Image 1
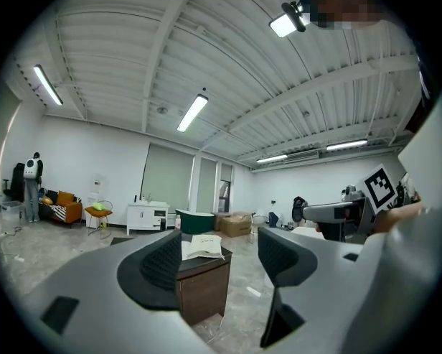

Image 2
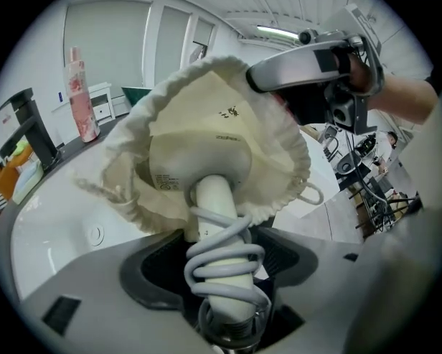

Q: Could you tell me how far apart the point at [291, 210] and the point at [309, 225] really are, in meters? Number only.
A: 0.32
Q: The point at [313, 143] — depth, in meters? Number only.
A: 1.35
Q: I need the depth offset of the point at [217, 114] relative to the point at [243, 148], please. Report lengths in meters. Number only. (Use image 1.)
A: -1.58
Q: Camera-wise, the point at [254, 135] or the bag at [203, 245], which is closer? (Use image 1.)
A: bag at [203, 245]
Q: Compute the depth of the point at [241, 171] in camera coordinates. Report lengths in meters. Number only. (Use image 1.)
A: 5.03
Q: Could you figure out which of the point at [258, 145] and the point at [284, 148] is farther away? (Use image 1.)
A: point at [258, 145]
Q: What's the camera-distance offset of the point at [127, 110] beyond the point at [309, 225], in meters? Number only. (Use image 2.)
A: 0.63
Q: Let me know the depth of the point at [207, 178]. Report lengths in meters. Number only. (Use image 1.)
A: 4.05
